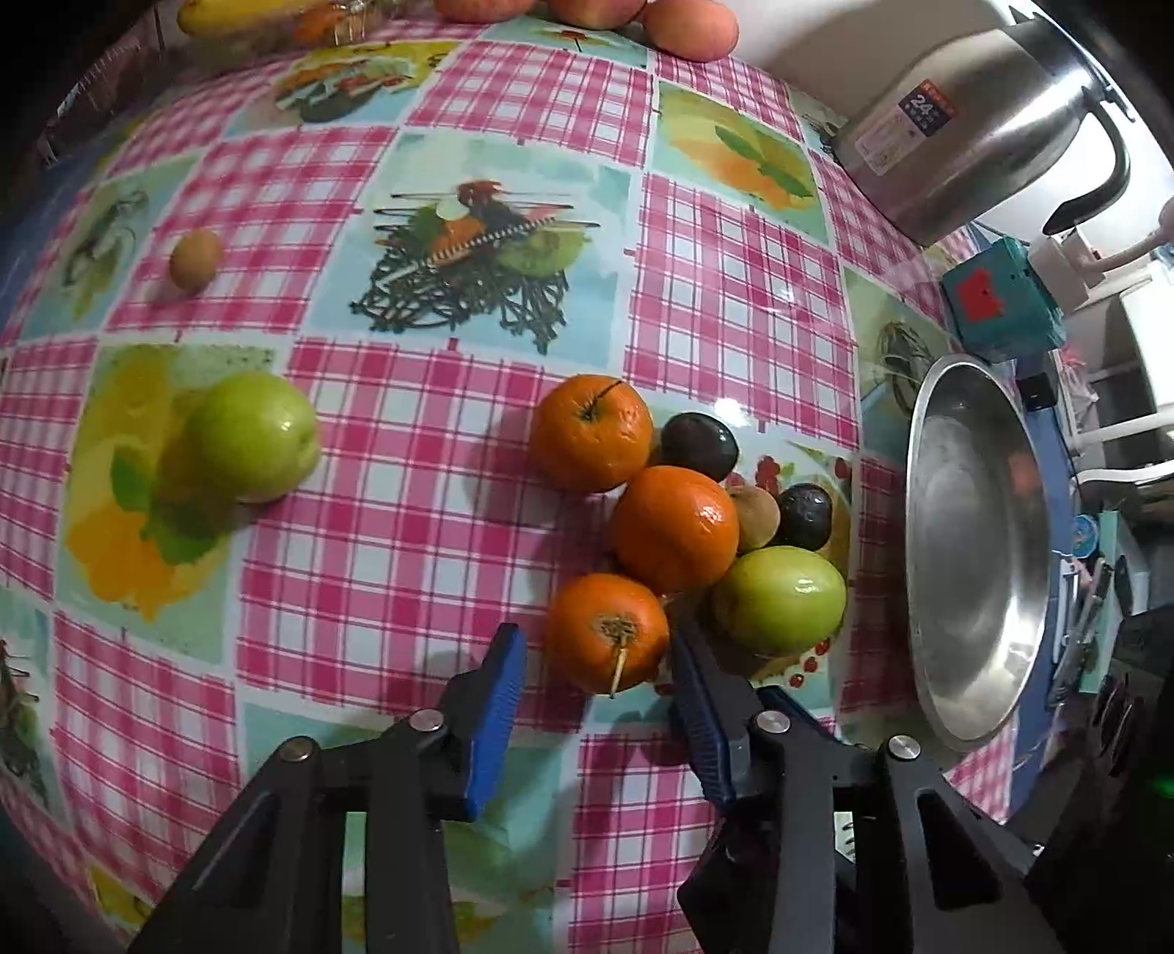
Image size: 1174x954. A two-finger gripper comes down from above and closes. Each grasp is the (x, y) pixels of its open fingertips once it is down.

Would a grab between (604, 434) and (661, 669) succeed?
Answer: No

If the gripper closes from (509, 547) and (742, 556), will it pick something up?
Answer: Yes

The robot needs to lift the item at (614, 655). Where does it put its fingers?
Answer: [[501, 417], [696, 605]]

